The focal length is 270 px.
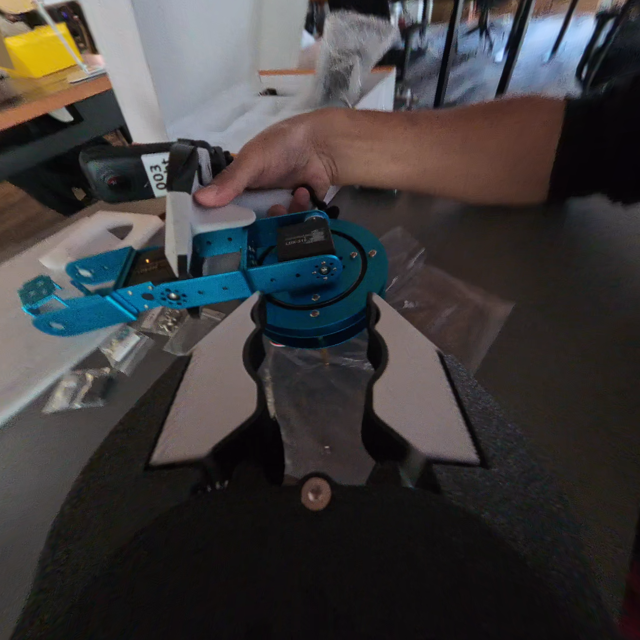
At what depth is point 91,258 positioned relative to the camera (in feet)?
0.68

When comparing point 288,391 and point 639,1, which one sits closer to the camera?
point 288,391

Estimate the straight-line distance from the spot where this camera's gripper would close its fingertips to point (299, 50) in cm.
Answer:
59.6

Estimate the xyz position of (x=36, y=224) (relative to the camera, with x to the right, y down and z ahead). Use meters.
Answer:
(-2.159, -0.726, 2.043)

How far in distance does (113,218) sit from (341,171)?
0.36 metres

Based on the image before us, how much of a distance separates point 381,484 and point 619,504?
21.9 cm

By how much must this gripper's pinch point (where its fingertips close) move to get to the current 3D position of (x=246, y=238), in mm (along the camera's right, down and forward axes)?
(-55, -46, 48)

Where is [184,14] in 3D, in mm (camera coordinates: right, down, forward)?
(-182, -410, 361)

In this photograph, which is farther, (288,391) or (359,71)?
(359,71)

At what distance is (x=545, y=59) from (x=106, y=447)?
4428 millimetres

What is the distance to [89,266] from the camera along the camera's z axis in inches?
8.33

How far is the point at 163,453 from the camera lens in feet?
0.20

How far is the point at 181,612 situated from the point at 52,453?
0.957 ft

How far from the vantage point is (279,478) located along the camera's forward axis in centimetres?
19.5

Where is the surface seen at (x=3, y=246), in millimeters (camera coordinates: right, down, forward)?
(-2253, -526, 1911)

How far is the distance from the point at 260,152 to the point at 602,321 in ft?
1.07

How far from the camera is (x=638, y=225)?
291 mm

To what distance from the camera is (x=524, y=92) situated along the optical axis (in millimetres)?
2344

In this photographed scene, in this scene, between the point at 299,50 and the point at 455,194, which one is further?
the point at 299,50

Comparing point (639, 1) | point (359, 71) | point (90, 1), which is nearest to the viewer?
point (90, 1)

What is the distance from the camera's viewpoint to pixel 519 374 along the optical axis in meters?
0.22

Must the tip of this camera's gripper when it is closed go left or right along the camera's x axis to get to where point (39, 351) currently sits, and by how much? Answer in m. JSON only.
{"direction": "left", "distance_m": 0.305}

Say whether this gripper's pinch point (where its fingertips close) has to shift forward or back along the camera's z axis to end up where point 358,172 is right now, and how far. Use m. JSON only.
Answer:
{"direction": "forward", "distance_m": 0.130}

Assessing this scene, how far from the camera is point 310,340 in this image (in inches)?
7.46

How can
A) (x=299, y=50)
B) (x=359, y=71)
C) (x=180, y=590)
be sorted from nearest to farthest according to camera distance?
(x=180, y=590), (x=359, y=71), (x=299, y=50)

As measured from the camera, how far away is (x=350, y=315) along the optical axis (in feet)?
0.59

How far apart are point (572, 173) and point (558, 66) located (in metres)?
3.85
